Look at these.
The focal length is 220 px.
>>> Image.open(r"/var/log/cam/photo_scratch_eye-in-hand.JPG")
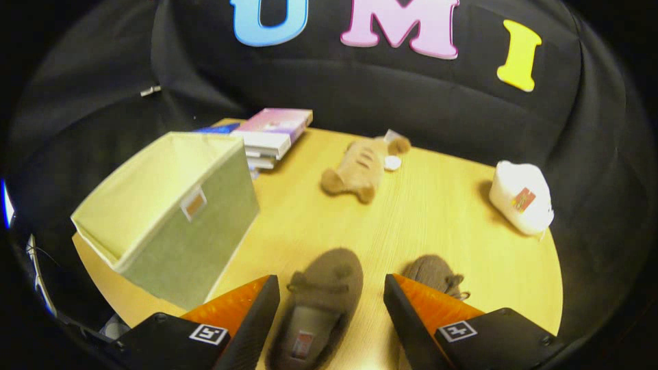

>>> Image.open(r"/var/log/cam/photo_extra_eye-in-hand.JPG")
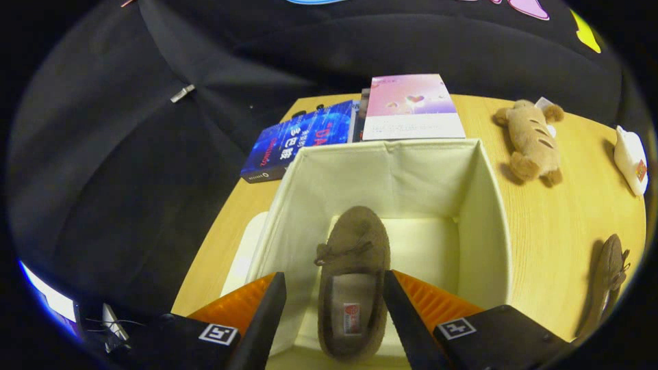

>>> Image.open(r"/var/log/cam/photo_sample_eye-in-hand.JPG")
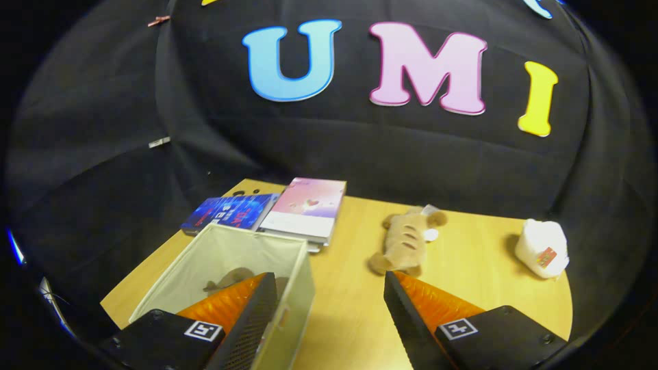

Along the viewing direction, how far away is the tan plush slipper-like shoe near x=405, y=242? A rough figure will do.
45 centimeters.
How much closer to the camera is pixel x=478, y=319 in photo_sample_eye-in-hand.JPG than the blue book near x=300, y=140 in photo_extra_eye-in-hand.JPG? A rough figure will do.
37 centimeters.
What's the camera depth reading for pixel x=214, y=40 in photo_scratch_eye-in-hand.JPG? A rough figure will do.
63 centimeters.
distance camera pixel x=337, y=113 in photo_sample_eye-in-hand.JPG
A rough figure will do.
67 centimeters.
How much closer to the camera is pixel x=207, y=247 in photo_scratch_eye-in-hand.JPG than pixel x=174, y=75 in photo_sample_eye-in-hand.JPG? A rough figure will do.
44 centimeters.
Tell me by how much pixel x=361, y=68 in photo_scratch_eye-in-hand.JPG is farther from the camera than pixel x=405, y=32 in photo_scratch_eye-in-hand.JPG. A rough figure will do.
12 centimeters.
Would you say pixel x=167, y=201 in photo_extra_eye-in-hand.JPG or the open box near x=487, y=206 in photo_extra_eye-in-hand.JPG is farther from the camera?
Pixel x=167, y=201 in photo_extra_eye-in-hand.JPG.
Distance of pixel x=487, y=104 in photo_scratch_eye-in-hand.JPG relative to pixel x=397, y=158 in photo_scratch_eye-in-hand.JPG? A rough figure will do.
41 centimeters.
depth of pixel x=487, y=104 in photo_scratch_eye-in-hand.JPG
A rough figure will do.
55 centimeters.
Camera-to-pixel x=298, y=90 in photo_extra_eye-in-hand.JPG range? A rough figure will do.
71 centimeters.
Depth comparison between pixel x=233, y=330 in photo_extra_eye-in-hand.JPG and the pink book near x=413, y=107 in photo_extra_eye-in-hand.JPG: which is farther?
The pink book near x=413, y=107 in photo_extra_eye-in-hand.JPG.
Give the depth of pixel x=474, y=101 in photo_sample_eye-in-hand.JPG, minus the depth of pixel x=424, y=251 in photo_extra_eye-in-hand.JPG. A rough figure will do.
25 centimeters.
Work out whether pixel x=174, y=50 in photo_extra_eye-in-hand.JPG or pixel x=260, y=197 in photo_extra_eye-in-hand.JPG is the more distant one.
Pixel x=174, y=50 in photo_extra_eye-in-hand.JPG.
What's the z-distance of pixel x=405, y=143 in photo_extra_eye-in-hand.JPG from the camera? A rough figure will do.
21 centimeters.
